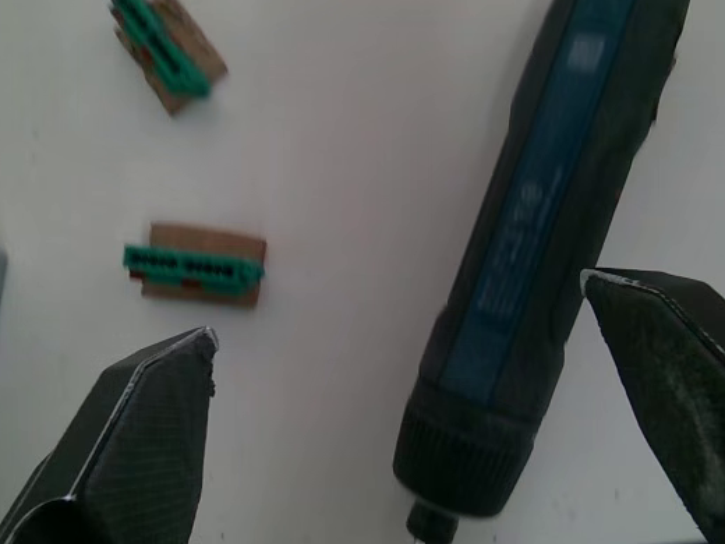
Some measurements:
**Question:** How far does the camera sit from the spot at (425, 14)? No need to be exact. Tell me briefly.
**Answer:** It's roughly 7 in from the lens.

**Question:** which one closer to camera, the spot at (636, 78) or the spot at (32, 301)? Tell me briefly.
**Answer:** It's the spot at (636, 78).

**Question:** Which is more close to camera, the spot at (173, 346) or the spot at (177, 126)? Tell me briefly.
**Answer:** The spot at (173, 346).

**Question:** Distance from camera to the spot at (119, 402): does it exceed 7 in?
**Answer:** No

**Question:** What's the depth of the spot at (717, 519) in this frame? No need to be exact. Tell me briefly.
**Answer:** Estimated at 3 in.

